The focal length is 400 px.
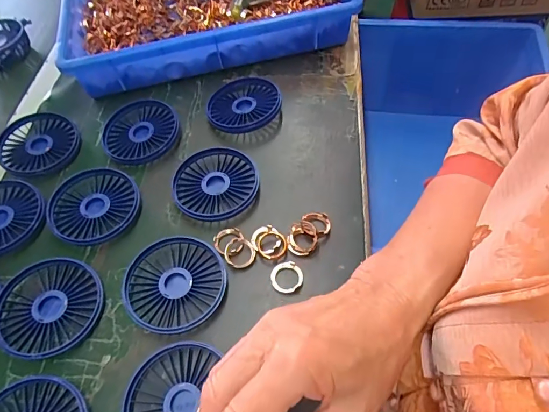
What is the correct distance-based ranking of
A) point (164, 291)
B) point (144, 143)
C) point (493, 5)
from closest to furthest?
point (164, 291), point (144, 143), point (493, 5)

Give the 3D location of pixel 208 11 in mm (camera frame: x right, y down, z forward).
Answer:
(-91, -266, 551)

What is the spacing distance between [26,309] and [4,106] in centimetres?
43.1

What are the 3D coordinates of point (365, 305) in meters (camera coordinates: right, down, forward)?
(0.053, 0.057, 0.232)

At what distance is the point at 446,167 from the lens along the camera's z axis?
0.320 m

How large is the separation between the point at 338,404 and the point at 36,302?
0.282m

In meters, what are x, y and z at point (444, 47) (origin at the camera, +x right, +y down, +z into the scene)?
(0.344, -0.322, 0.817)

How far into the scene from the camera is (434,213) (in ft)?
0.939

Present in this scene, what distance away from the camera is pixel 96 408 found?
0.314m

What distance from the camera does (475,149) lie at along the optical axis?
312mm

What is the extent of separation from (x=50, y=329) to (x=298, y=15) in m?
0.409

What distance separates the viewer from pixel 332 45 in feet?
1.713

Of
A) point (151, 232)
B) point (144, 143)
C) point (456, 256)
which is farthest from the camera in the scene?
point (144, 143)

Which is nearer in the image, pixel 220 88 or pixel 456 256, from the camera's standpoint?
pixel 456 256

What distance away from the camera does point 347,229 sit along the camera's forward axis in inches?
15.05

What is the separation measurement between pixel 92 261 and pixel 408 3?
789 mm

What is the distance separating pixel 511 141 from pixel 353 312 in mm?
178

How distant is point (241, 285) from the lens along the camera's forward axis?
0.369 metres

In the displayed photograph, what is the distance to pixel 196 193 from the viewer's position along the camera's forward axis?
0.409m

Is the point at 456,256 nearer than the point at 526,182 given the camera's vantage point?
No

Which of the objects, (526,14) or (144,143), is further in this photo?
(526,14)

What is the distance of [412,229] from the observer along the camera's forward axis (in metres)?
0.281

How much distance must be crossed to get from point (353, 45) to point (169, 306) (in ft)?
1.325
